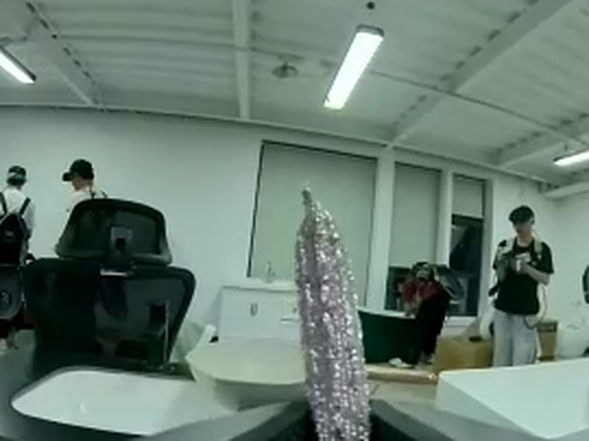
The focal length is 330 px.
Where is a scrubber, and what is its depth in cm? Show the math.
Position in the image: (330, 385)
Edges: (309, 402), (368, 396)
Size in pixels = √((368 − 309)² + (402 − 396)²) = 59 px
Actual size ≈ 1.8 cm
Depth = focal length × actual size ÷ size in pixels = 330 × 1.8 ÷ 59 = 10.1 cm
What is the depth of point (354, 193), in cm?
431.5
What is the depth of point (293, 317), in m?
3.451
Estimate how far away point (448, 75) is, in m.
2.800
